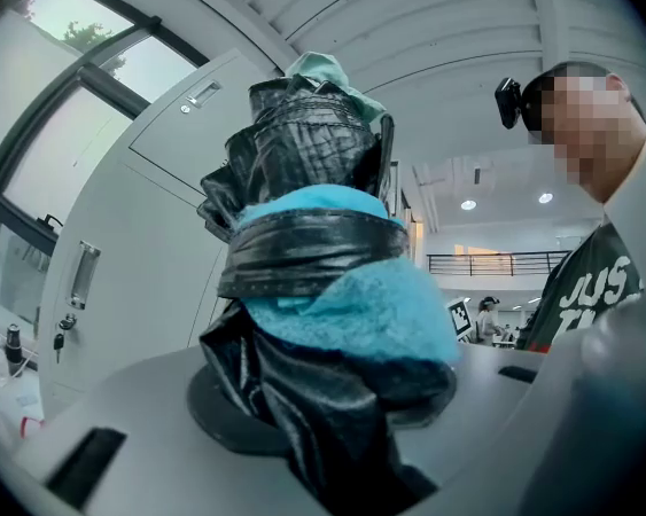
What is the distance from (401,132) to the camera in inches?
50.89

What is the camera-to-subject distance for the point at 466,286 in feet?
16.434

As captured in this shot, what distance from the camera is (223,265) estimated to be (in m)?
0.344

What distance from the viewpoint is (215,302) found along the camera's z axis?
1.080ft

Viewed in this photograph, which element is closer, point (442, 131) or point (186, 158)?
point (186, 158)

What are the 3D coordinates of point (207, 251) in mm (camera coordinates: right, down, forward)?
(-240, -10, 318)

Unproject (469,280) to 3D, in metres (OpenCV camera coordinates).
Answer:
(5.030, 0.845, 4.977)

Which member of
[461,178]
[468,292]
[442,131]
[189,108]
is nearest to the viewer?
[189,108]

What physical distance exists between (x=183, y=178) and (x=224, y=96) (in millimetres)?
252

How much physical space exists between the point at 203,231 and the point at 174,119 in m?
0.254

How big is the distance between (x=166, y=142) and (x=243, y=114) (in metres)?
0.219

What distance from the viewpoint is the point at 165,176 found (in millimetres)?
238

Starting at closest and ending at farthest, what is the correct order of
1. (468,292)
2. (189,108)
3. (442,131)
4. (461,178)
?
(189,108)
(442,131)
(461,178)
(468,292)

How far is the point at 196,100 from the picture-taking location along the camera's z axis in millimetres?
246

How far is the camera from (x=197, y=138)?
0.272m

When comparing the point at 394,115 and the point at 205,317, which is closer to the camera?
the point at 205,317

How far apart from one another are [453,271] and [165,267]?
724.1 cm

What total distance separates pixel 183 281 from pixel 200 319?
0.285 feet

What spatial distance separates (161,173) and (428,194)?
604.7cm

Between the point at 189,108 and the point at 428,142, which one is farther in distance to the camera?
the point at 428,142

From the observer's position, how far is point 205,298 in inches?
12.42

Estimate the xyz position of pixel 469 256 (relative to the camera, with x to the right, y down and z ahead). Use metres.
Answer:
(5.160, 0.023, 5.100)

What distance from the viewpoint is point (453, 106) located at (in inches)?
35.75
